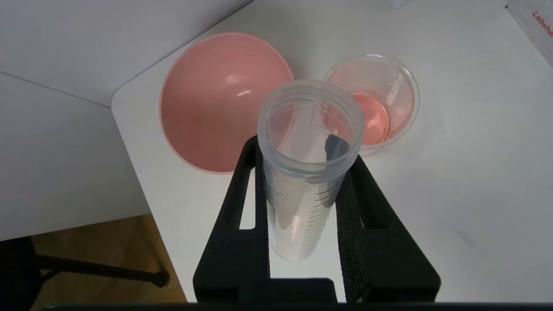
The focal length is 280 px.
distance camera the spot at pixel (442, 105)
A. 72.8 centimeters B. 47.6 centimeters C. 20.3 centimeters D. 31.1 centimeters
D
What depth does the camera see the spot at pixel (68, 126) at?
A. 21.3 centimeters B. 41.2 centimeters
B
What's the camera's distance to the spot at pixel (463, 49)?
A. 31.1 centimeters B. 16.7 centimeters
A
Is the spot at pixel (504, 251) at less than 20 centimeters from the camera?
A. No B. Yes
A
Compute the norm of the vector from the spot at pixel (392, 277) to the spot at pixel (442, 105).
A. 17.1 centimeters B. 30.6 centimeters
B
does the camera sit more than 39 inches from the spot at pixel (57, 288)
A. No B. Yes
B
